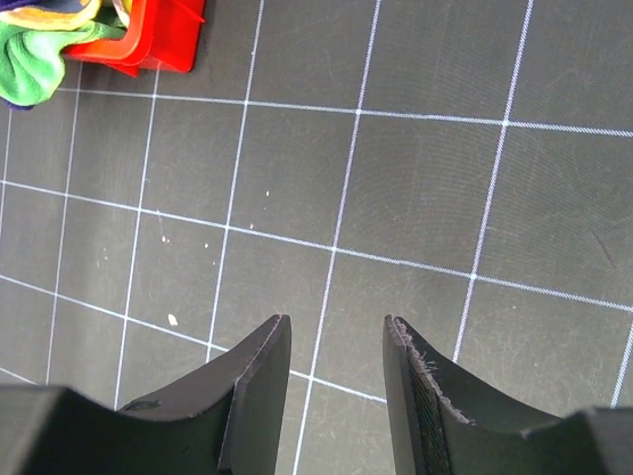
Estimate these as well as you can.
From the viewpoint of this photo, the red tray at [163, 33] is 351 mm away.
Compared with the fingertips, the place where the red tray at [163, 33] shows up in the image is higher.
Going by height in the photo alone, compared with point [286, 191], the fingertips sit lower.
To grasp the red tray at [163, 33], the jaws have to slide left.
